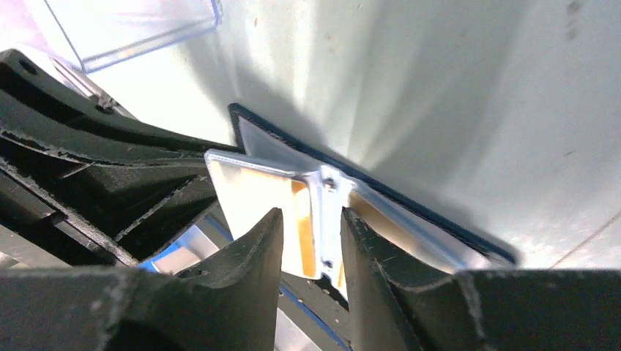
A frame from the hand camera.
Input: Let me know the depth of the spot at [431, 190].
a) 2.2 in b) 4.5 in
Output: b
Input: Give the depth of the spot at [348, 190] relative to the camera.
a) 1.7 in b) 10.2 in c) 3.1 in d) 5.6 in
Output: d
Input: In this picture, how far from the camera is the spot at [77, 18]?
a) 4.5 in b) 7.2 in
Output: a
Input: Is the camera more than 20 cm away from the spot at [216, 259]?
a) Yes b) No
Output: b
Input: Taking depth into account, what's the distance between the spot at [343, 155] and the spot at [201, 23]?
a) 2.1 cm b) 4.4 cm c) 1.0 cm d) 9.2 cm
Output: d
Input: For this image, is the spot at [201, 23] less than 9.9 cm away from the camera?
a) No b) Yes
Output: a
